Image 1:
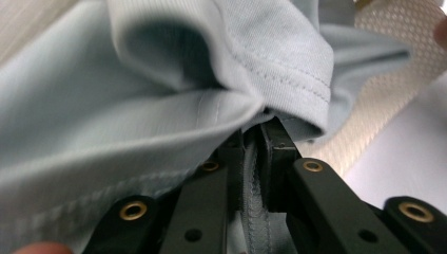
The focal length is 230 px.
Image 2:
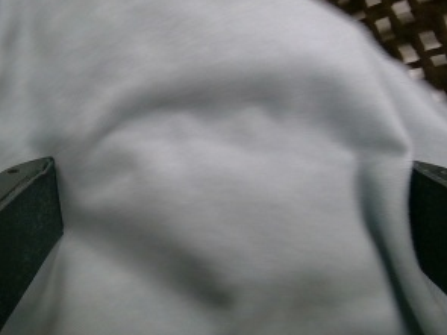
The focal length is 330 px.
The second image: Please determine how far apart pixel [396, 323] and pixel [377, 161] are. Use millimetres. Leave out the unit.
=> 47
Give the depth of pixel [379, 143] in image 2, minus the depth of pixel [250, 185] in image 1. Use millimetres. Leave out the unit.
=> 23
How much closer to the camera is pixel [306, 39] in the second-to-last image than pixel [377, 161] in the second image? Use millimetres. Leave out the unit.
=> 20
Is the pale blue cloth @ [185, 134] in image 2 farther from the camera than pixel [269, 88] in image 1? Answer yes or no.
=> Yes.
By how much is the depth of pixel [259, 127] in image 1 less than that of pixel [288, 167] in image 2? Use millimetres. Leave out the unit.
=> 24
